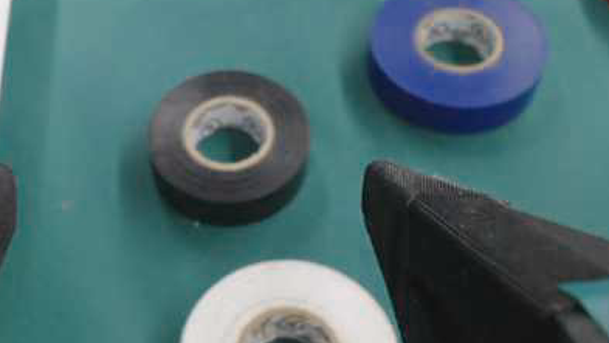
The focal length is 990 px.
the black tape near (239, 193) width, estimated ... 6.4 cm
